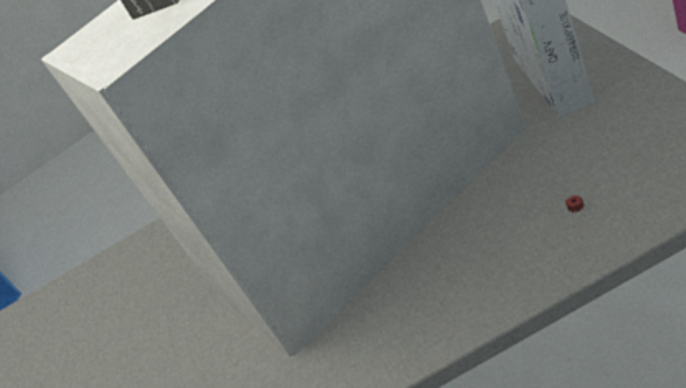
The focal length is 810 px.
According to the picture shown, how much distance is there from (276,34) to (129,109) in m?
0.195

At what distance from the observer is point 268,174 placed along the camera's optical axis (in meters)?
0.976

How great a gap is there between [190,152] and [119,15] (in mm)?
199

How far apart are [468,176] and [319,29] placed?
1.182 feet

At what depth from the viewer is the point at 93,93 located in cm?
84.5

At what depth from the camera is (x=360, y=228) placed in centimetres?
109.8

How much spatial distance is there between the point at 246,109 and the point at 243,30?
0.092 meters

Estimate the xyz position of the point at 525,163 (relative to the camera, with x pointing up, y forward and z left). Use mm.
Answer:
(44, 1191, -258)

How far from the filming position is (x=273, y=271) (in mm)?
1029

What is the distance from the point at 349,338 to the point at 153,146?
38.6cm

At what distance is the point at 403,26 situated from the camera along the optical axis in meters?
1.035

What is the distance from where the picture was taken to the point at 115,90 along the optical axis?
2.696 feet

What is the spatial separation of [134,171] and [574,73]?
0.633 m

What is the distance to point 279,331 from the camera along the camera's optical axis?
3.497 feet

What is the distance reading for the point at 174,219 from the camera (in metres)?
1.032

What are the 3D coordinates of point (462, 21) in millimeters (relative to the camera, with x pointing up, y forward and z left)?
(229, 1095, -158)

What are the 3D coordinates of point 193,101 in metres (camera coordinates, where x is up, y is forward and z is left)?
(0.101, 0.882, 0.164)

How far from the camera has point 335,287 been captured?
3.621 feet
